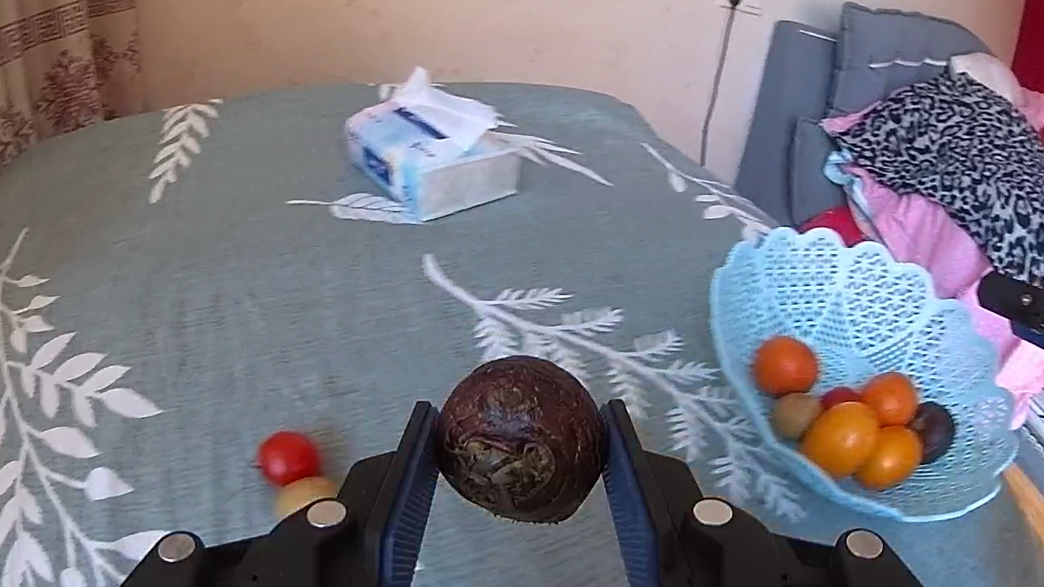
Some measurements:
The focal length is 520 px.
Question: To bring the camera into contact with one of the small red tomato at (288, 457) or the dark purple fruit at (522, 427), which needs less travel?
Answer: The dark purple fruit

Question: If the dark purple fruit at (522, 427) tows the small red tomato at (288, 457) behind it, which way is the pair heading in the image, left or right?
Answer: Right

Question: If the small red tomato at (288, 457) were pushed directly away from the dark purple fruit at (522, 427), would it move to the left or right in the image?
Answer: Left

